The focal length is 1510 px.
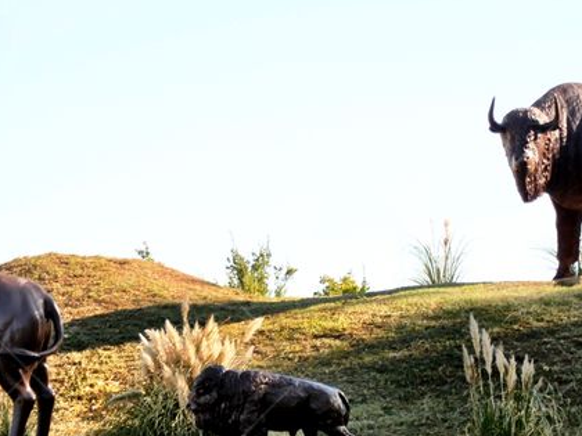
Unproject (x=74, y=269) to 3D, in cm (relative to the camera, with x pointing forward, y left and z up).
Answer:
(2404, 348, -83)

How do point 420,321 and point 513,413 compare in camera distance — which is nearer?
point 513,413

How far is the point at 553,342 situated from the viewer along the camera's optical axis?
18948 mm

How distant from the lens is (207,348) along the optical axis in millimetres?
15114

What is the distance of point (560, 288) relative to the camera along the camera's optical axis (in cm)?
2135

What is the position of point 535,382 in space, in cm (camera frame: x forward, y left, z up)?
(1783, -281, -191)

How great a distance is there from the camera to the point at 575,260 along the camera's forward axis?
72.5ft

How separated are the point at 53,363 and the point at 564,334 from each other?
654 cm

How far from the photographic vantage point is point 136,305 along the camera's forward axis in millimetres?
22248

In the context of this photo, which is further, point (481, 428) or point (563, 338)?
point (563, 338)

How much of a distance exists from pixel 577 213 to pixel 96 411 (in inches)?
310

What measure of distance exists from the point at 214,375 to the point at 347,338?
24.8 feet

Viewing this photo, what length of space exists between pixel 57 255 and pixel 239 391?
42.8 feet

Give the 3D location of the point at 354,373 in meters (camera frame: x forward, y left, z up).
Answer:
(18.55, -0.76, -1.89)

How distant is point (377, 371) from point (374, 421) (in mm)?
1545

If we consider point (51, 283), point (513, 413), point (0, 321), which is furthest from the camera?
point (51, 283)

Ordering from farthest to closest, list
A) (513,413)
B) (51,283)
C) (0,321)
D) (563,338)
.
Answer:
1. (51,283)
2. (563,338)
3. (513,413)
4. (0,321)

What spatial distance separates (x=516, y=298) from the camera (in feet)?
67.8

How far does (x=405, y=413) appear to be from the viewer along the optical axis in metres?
17.4

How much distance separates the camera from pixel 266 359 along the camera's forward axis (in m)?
19.1

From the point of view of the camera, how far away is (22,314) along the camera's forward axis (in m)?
12.1

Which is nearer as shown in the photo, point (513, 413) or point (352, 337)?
point (513, 413)

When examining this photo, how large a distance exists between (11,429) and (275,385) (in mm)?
2226
